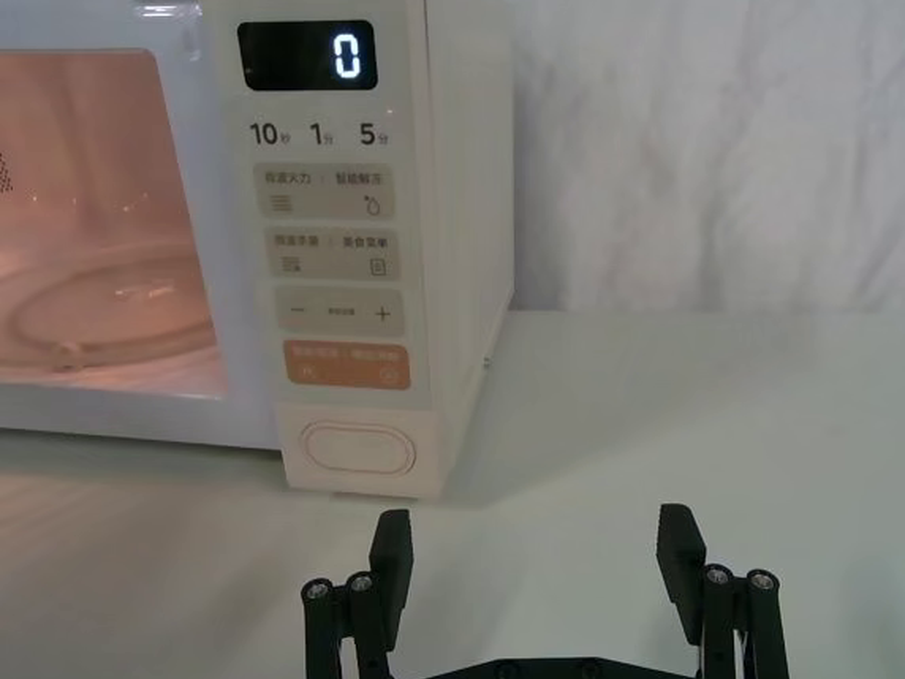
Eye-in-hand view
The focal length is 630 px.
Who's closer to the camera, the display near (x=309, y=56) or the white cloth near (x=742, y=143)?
I'd say the display.
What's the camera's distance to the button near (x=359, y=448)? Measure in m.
0.301 meters.
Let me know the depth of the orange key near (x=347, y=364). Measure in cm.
The orange key near (x=347, y=364) sits about 28.2 centimeters away.
